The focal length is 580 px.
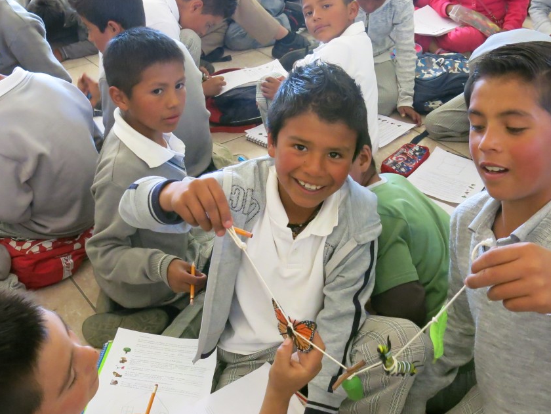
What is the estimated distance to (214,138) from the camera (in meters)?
2.72

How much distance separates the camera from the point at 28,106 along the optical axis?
1777 millimetres

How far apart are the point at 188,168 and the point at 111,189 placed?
69 cm

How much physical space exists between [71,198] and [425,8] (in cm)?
240

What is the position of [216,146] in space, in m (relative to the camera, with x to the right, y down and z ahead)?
(-0.26, -0.27, 2.57)

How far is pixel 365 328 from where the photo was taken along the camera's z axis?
132cm

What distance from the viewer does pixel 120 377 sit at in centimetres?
140

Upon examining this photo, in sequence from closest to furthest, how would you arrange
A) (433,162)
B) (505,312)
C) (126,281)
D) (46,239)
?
(505,312)
(126,281)
(46,239)
(433,162)

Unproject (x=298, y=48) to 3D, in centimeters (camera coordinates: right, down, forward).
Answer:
(13, -94, 338)

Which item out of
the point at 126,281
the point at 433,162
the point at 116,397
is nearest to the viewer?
the point at 116,397

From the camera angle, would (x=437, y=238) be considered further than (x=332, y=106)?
Yes

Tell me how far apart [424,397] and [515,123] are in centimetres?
71

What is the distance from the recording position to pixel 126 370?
1.41 metres

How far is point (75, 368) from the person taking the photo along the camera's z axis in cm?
91

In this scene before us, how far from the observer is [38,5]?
3.01 metres

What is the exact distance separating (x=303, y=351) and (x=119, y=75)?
42.8 inches

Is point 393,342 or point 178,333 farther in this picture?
point 178,333

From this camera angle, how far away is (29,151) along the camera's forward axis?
1.76m

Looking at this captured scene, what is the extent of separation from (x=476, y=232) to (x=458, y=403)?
46 cm

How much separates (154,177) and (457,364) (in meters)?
0.82

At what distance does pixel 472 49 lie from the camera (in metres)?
3.12

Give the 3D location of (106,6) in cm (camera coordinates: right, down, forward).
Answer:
(-65, -77, 221)

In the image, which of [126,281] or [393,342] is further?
[126,281]
